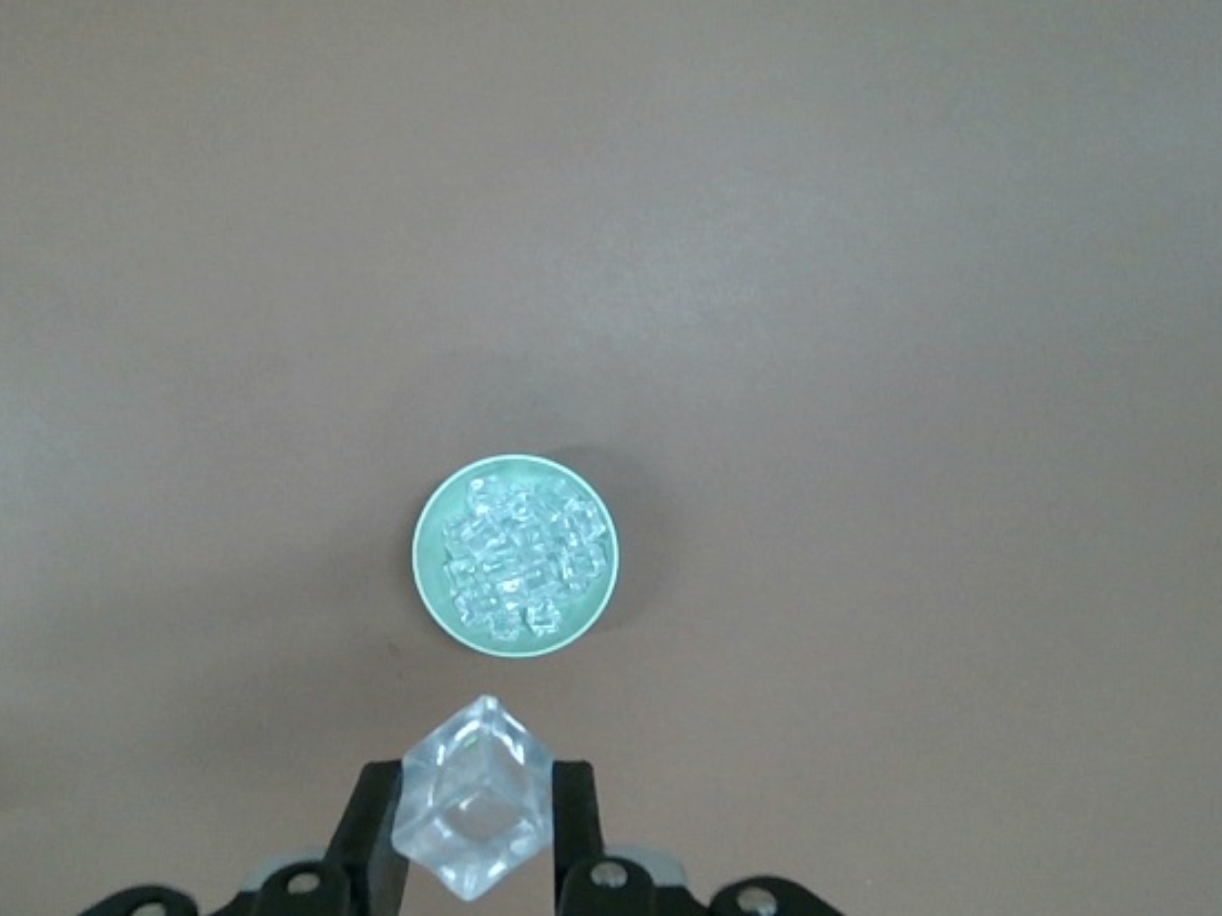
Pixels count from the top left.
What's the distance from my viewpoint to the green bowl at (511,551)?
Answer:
It's 58.0 centimeters away.
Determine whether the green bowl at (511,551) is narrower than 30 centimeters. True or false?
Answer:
true
